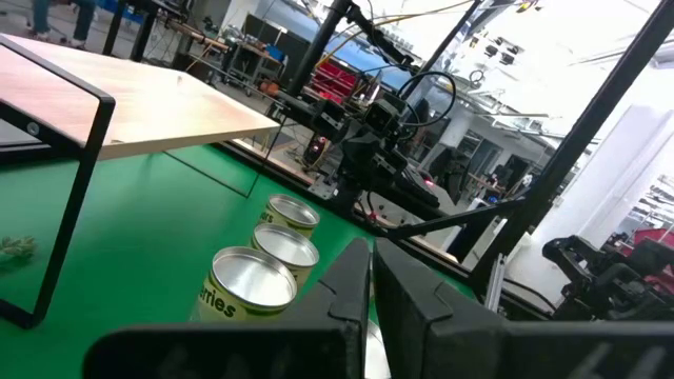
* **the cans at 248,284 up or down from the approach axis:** down
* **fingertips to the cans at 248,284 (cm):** 15.4
